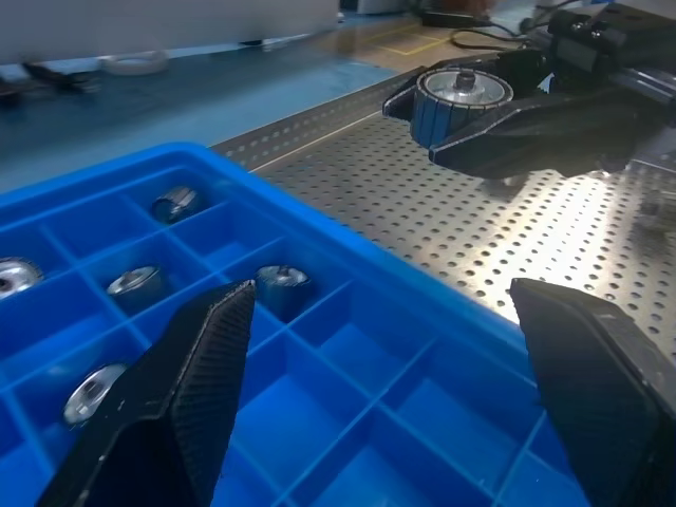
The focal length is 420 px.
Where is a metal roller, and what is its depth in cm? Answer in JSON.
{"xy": [451, 97], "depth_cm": 15.8}
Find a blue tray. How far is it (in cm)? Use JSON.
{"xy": [393, 396], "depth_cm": 19.2}
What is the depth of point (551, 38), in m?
0.175
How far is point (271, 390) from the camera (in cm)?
20.7
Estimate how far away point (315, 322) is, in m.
0.221
